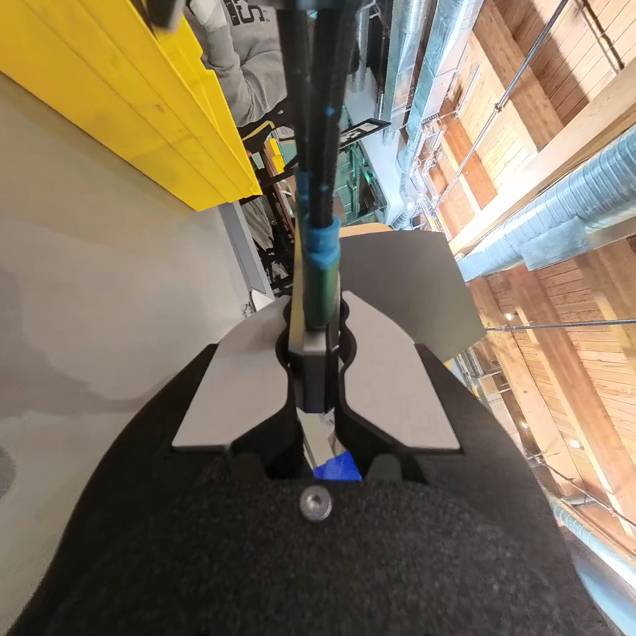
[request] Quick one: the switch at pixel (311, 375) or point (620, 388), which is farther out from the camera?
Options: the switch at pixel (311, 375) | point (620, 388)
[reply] point (620, 388)
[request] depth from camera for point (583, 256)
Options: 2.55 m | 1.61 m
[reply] 2.55 m
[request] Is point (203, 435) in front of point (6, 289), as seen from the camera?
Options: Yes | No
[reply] Yes
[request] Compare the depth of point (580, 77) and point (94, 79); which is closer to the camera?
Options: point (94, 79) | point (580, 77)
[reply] point (94, 79)
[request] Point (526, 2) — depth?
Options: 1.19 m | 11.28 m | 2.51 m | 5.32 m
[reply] 2.51 m
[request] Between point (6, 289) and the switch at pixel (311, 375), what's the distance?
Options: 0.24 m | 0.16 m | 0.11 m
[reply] 0.16 m
